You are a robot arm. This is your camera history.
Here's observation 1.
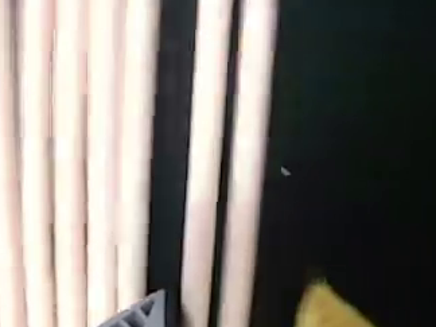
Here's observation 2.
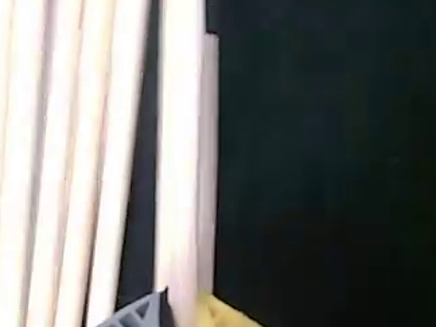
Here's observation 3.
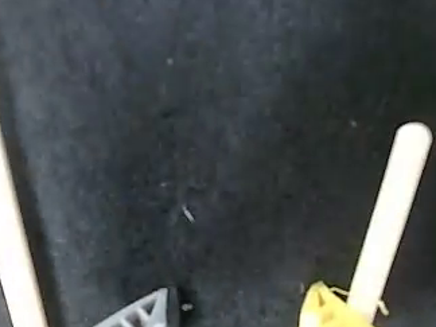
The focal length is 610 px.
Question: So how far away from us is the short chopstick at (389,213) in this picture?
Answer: Approximately 109 mm

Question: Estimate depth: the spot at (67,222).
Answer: Approximately 109 mm

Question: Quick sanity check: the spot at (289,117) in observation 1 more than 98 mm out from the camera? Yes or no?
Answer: Yes

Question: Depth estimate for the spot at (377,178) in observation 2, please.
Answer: Approximately 123 mm

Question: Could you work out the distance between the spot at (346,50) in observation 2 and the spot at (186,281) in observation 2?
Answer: Approximately 55 mm

